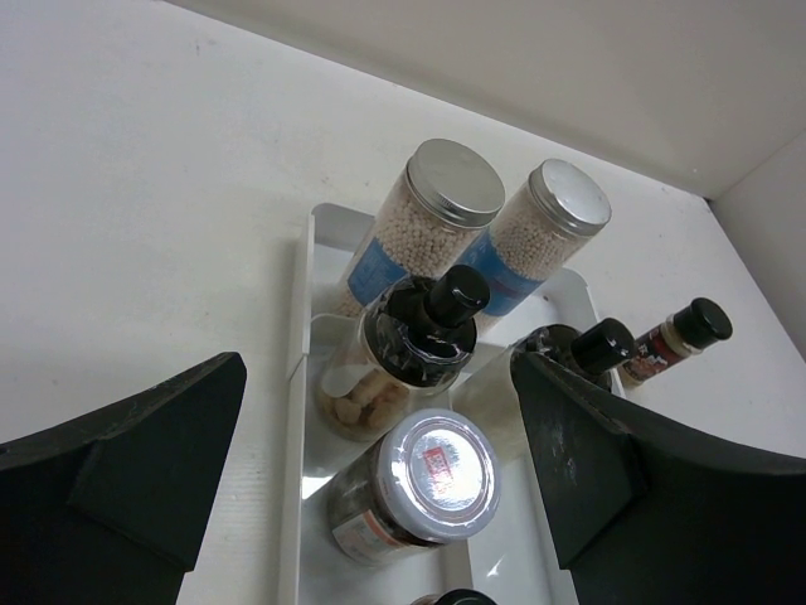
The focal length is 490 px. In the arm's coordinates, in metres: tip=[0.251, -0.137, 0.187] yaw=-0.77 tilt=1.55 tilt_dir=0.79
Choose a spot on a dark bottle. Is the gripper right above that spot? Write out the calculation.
Dark bottle: at (409, 345)
Where the gripper would land: (252, 515)
Offset right in the picture ≈ 0.043 m
Offset up in the picture ≈ 0.056 m
Picture right, in the arm's axes = (cos(yaw), sin(yaw)) = (cos(-0.77), sin(-0.77)) = (0.718, -0.696)
Picture up, in the arm's axes = (-sin(yaw), cos(yaw)) = (0.696, 0.718)
Move = offset right × picture right + offset up × picture up = 0.043 × (0.718, -0.696) + 0.056 × (0.696, 0.718) = (0.070, 0.010) m
Target = tip + move = (0.251, -0.137) + (0.070, 0.010) = (0.321, -0.127) m
Length of the move = √(0.070² + 0.010²) = 0.071 m
Lined up (within 0.02 m)? 0.071 ≥ 0.02, so no
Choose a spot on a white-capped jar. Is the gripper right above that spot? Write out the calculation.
White-capped jar: at (421, 492)
Where the gripper would land: (252, 515)
Offset right in the picture ≈ 0.056 m
Offset up in the picture ≈ -0.009 m, ignoring height (the point only appears above the landing spot because of the viewpoint)
Picture right, in the arm's axes = (cos(yaw), sin(yaw)) = (cos(-0.77), sin(-0.77)) = (0.718, -0.696)
Picture up, in the arm's axes = (-sin(yaw), cos(yaw)) = (0.696, 0.718)
Move = offset right × picture right + offset up × picture up = 0.056 × (0.718, -0.696) + (-0.009) × (0.696, 0.718) = (0.034, -0.045) m
Target = tip + move = (0.251, -0.137) + (0.034, -0.045) = (0.285, -0.182) m
Length of the move = √(0.034² + (-0.045)²) = 0.056 m
Lined up (within 0.02 m)? 0.056 ≥ 0.02, so no
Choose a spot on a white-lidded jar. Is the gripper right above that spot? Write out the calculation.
White-lidded jar: at (558, 211)
Where the gripper would land: (252, 515)
Offset right in the picture ≈ 0.128 m
Offset up in the picture ≈ 0.156 m
Picture right, in the arm's axes = (cos(yaw), sin(yaw)) = (cos(-0.77), sin(-0.77)) = (0.718, -0.696)
Picture up, in the arm's axes = (-sin(yaw), cos(yaw)) = (0.696, 0.718)
Move = offset right × picture right + offset up × picture up = 0.128 × (0.718, -0.696) + 0.156 × (0.696, 0.718) = (0.200, 0.023) m
Target = tip + move = (0.251, -0.137) + (0.200, 0.023) = (0.451, -0.114) m
Length of the move = √(0.200² + 0.023²) = 0.201 m
Lined up (within 0.02 m)? 0.201 ≥ 0.02, so no
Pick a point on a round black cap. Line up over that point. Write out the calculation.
Round black cap: at (703, 324)
Where the gripper would land: (252, 515)
Offset right in the picture ≈ 0.313 m
Offset up in the picture ≈ 0.156 m
Picture right, in the arm's axes = (cos(yaw), sin(yaw)) = (cos(-0.77), sin(-0.77)) = (0.718, -0.696)
Picture up, in the arm's axes = (-sin(yaw), cos(yaw)) = (0.696, 0.718)
Move = offset right × picture right + offset up × picture up = 0.313 × (0.718, -0.696) + 0.156 × (0.696, 0.718) = (0.333, -0.106) m
Target = tip + move = (0.251, -0.137) + (0.333, -0.106) = (0.584, -0.243) m
Length of the move = √(0.333² + (-0.106)²) = 0.349 m
Lined up before the move (within 0.02 m)? 0.349 ≥ 0.02, so no
